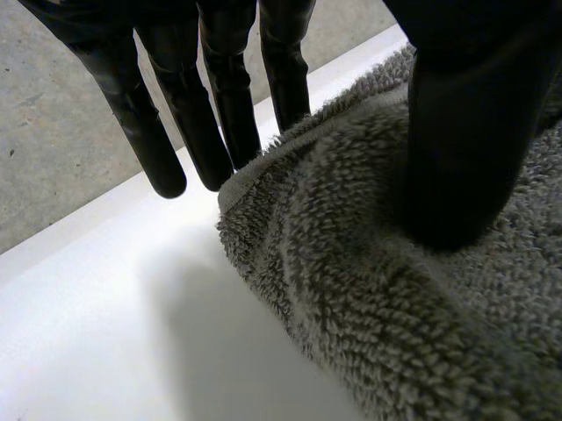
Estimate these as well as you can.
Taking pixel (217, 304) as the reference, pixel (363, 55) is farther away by forty-one centimetres.
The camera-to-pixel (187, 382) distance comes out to eighteen centimetres.
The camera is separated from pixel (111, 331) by twenty-three centimetres.
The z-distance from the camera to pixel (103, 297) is twenty-six centimetres.
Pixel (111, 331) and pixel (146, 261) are seven centimetres apart.
